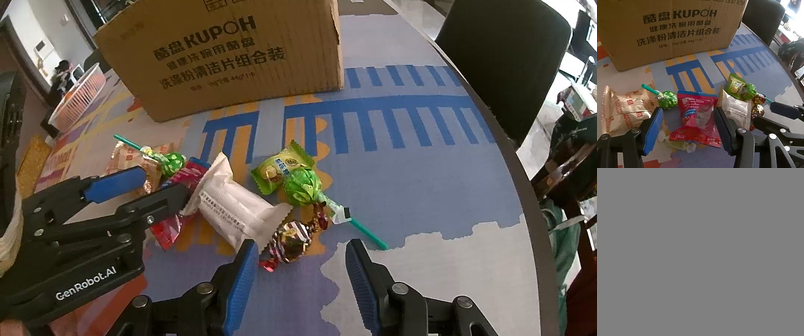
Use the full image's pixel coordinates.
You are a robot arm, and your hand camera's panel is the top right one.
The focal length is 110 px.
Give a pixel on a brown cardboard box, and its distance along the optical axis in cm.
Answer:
(668, 17), 11.7 cm

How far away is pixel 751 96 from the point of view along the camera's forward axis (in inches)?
6.23

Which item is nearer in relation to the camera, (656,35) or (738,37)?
(656,35)

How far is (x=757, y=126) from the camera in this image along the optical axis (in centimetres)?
12.5

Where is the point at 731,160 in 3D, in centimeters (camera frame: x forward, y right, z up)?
(12.2, 4.6, -10.4)

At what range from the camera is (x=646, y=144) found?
0.201 ft

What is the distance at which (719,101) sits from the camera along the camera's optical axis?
0.424 feet

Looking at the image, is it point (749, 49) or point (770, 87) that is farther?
point (749, 49)

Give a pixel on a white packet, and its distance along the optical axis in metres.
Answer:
(735, 107), 0.127 metres

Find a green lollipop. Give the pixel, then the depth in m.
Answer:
(667,101), 0.129 m

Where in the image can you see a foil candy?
(757, 106)

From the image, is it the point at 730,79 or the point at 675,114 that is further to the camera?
the point at 730,79

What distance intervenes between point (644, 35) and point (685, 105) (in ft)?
0.35

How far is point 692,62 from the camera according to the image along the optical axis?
0.20 meters

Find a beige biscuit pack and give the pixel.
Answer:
(624, 111)

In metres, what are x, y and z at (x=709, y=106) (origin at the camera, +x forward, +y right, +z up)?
(0.128, 0.010, -0.026)

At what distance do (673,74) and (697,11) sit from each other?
0.10m

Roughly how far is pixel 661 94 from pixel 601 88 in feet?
0.43

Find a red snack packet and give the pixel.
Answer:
(697, 117)

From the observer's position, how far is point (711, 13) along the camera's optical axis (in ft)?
0.45

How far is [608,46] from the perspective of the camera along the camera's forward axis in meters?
0.11

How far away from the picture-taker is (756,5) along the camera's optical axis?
1.586 feet

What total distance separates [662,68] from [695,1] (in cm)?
11.8
